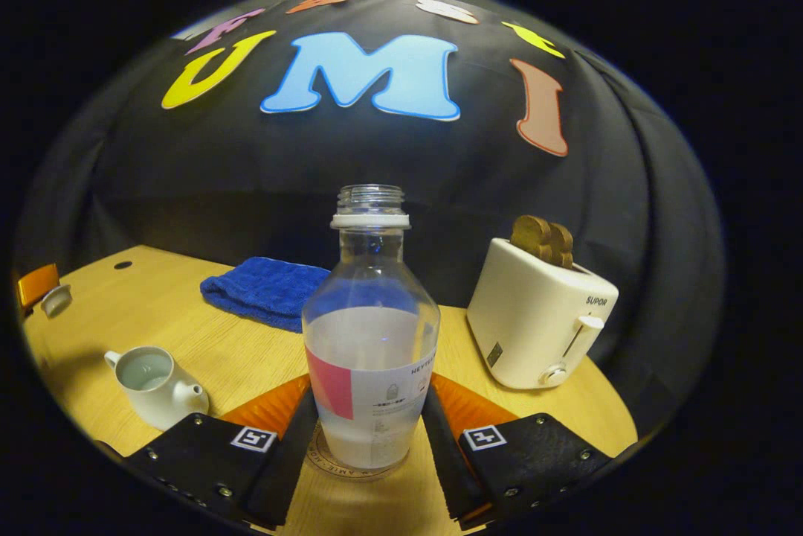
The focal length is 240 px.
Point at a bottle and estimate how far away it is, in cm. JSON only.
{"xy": [371, 311], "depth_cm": 8.2}
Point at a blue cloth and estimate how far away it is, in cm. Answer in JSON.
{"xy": [262, 291], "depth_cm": 31.2}
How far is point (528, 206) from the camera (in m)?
0.33
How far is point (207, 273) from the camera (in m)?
0.41
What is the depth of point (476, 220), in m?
0.36
